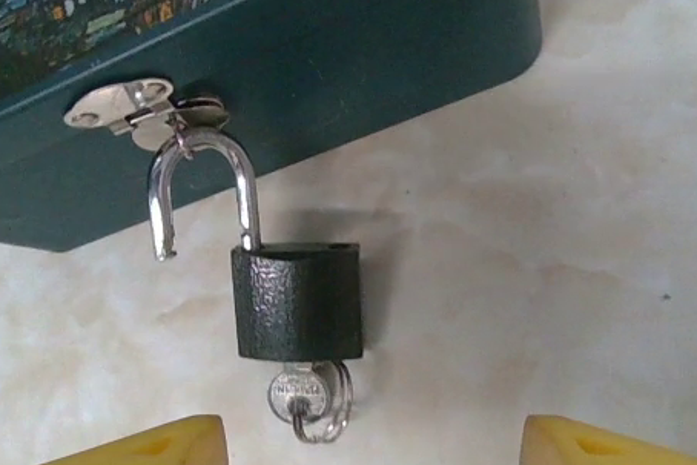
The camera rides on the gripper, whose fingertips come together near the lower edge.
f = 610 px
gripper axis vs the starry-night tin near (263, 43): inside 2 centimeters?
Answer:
No
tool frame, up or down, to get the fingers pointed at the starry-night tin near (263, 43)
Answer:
Up
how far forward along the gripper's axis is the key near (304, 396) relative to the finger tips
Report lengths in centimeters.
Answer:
Roughly 4.1 centimeters
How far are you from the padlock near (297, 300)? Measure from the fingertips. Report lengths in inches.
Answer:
Roughly 1.9 inches
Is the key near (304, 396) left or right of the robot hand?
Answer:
Left
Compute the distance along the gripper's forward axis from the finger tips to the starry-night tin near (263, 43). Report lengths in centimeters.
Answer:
Roughly 4.6 centimeters
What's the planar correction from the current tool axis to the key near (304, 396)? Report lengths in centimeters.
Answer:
Left: 1.6 centimeters, then down: 2.8 centimeters
